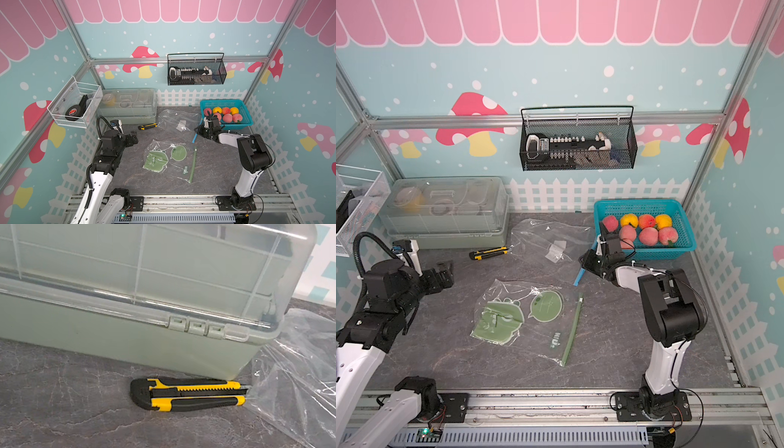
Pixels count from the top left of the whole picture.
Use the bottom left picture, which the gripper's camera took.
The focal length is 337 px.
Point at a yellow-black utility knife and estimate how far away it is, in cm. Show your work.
Location: (188, 394)
Edges: (130, 394), (246, 394)
Size in pixels = 246 - 130 = 116 px
True size ≈ 14.8 cm
Depth = focal length * true size / size in pixels = 337 * 14.8 / 116 = 43.0 cm
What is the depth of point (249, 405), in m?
0.431
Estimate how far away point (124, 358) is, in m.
0.410
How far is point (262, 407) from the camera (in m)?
0.433
